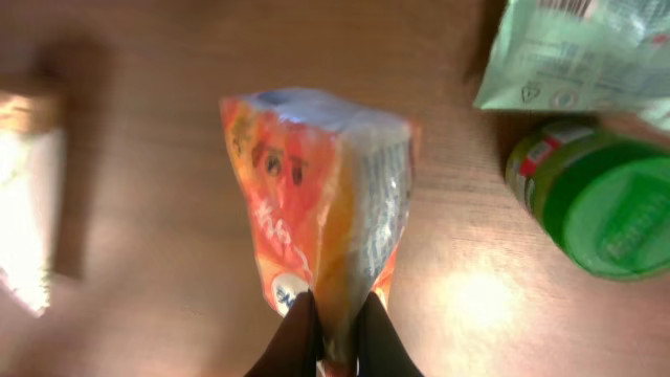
- depth gap point (616, 337) vs point (347, 60) (cm): 6.2
- point (260, 79) camera depth (cm): 23.2
- nearer to lens (point (294, 319) / point (343, 34)): point (294, 319)
- point (136, 160) distance from point (260, 79) (cm): 12.2
- camera range to point (38, 25) (cm): 23.3
- lens-to-point (136, 160) distance (cm): 26.6
- Distance (point (343, 34), point (38, 25)) (cm): 21.2
